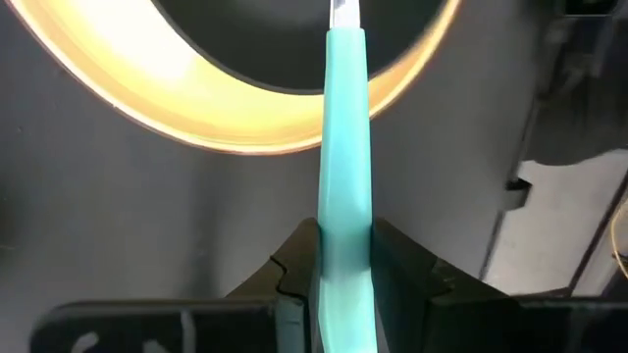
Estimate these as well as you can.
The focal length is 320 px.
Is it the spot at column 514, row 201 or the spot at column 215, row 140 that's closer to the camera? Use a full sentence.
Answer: Of the spot at column 215, row 140 and the spot at column 514, row 201, the one nearer the lens is the spot at column 215, row 140.
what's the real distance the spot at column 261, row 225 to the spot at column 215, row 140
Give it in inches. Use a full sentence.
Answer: The estimated distance from the spot at column 215, row 140 to the spot at column 261, row 225 is 4 inches.
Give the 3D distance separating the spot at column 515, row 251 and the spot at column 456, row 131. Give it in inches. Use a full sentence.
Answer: As the crow flies, the spot at column 515, row 251 to the spot at column 456, row 131 is 10 inches.
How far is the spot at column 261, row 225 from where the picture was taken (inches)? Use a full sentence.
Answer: The spot at column 261, row 225 lies at roughly 11 inches from the camera.
